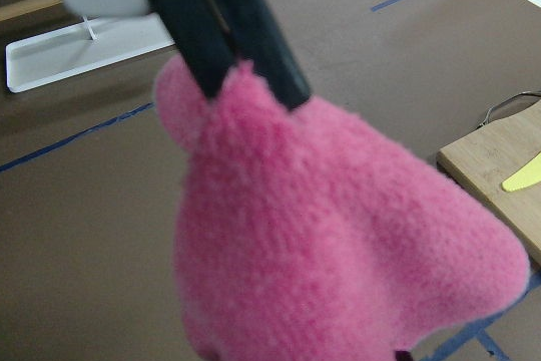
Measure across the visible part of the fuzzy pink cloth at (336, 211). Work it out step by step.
Actual size ≈ 7.7 cm
Endpoints: (180, 211), (486, 211)
Size in the image = 486 − 180 = 306 px
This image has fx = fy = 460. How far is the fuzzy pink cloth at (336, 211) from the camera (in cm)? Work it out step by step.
Distance from the camera = focal length × actual size / size in the image = 460 × 7.7 / 306 = 11.6 cm
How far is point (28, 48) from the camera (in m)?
0.672
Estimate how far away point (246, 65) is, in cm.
9.5
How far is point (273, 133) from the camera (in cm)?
9.8
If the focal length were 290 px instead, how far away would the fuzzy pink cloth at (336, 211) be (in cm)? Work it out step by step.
Distance from the camera = focal length × actual size / size in the image = 290 × 7.7 / 306 = 7.3 cm
